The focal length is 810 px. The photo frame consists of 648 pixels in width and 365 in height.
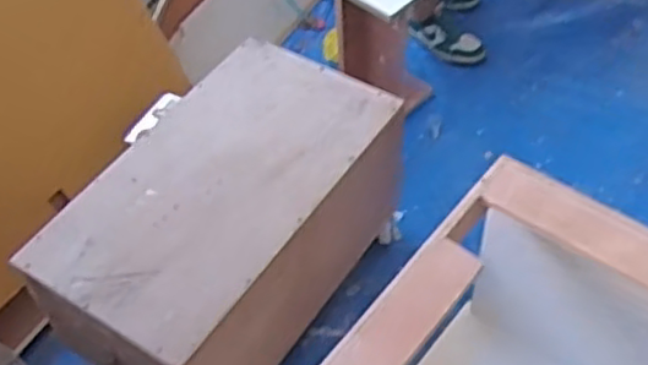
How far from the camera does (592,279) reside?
1487mm

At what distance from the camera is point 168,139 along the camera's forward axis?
60.63 inches

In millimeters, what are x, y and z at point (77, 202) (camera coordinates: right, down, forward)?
(-444, 37, 1470)

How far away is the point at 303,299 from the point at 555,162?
75.1 cm

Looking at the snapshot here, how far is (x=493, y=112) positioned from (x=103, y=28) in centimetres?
95.7

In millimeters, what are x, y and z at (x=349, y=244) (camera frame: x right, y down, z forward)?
(53, 127, 1655)

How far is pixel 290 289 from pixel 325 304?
0.645 feet

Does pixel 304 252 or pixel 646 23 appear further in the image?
pixel 646 23

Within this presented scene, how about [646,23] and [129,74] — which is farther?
[646,23]

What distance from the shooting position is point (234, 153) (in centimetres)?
151.1

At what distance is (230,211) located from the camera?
1.429 metres

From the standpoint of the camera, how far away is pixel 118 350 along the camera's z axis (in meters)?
1.380

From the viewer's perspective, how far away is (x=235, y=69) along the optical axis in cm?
159.3

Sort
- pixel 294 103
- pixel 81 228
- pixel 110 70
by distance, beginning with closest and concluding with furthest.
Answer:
pixel 81 228 < pixel 294 103 < pixel 110 70

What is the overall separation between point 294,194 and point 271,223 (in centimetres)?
8.3

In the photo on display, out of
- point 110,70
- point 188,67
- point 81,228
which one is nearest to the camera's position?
point 81,228

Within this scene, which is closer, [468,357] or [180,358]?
[180,358]

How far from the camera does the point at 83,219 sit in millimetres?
1440

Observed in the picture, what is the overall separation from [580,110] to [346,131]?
0.812 metres

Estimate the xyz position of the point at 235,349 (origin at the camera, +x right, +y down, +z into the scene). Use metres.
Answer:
(-0.156, 0.295, 1.421)

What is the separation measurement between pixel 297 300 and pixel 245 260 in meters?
0.256

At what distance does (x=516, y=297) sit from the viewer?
4.992 ft

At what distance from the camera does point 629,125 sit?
6.633 ft
